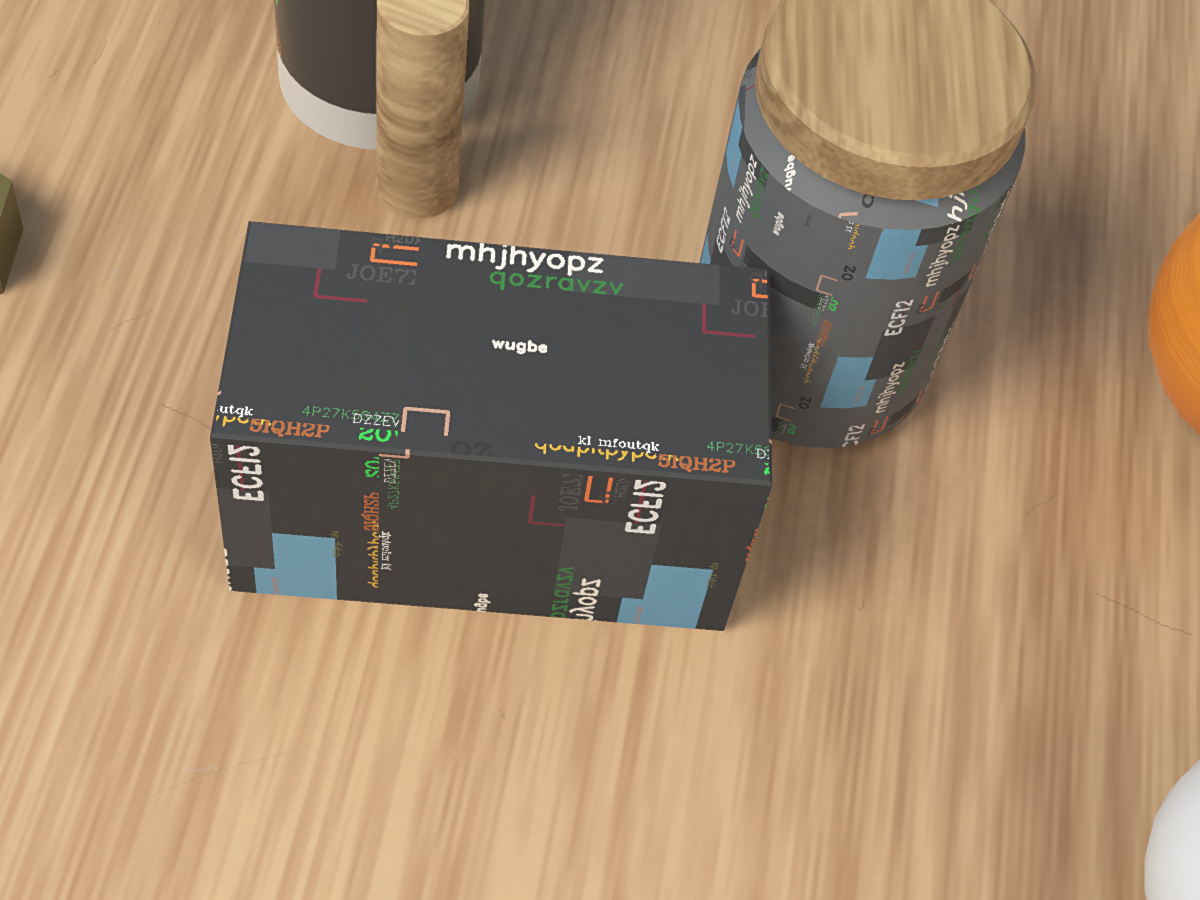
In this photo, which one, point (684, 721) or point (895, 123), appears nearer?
point (895, 123)

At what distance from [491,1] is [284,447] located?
0.734 feet

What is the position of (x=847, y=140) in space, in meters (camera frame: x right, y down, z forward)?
(0.053, -0.067, 0.415)

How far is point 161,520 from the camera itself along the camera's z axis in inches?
18.86

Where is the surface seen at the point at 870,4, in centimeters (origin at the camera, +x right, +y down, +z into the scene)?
(6.2, -10.1, 43.8)

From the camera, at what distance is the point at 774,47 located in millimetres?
427

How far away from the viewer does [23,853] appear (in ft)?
1.41

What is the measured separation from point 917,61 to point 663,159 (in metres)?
0.14

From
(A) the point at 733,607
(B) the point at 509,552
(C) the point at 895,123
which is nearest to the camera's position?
(C) the point at 895,123

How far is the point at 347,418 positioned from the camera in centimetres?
41.7

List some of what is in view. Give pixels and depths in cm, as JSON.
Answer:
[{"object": "jar", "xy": [868, 196], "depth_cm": 42.7}, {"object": "cylinder", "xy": [420, 103], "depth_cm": 49.9}]

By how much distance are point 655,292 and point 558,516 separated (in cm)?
5.7

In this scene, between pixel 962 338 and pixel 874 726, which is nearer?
pixel 874 726

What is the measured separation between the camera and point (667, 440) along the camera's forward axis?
422 mm

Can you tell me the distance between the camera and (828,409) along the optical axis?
0.49 meters

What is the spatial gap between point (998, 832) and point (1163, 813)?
0.150 feet

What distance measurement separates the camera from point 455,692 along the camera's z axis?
0.46 metres

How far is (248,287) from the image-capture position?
1.422 feet
